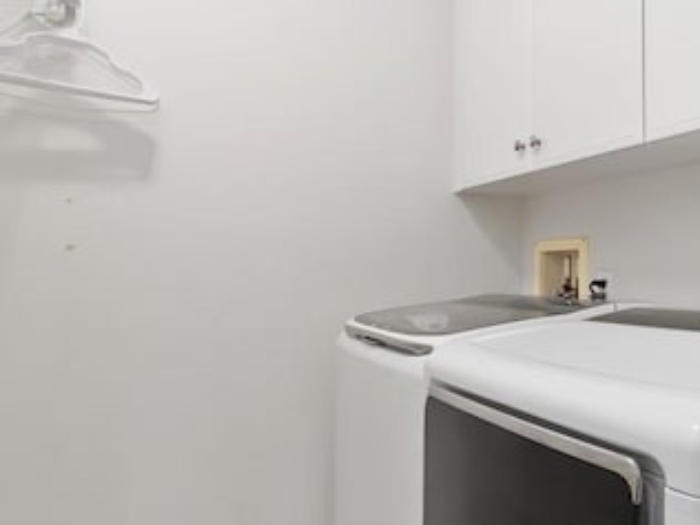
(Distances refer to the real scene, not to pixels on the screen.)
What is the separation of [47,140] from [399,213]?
38.9 inches

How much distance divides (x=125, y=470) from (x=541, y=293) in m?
1.40

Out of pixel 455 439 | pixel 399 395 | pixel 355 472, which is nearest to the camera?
pixel 455 439

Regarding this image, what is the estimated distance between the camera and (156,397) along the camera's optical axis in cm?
170

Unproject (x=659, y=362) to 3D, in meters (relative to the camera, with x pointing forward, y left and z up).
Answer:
(0.73, -0.43, -0.14)

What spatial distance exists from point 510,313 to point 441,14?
1193 mm

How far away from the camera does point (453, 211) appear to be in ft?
6.51

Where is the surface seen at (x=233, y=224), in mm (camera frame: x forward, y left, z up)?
(1781, 322, 107)

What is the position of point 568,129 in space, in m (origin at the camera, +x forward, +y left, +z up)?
(1.40, -0.56, 0.34)

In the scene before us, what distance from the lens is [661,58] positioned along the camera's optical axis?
1.11 m

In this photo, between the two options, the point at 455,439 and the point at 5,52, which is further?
the point at 5,52

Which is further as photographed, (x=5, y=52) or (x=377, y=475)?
(x=5, y=52)

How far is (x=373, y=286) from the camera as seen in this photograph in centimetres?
189

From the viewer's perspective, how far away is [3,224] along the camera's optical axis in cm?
162

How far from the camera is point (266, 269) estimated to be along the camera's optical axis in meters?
1.80

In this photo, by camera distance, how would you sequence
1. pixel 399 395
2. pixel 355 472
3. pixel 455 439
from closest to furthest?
pixel 455 439 < pixel 399 395 < pixel 355 472

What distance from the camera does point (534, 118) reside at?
1.53 meters

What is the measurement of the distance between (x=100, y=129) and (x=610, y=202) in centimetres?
146

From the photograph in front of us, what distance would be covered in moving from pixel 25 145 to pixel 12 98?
0.11 m

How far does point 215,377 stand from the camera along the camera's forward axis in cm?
175

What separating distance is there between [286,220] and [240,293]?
0.26m

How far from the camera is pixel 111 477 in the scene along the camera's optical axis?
5.47ft

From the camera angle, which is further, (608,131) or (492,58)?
(492,58)
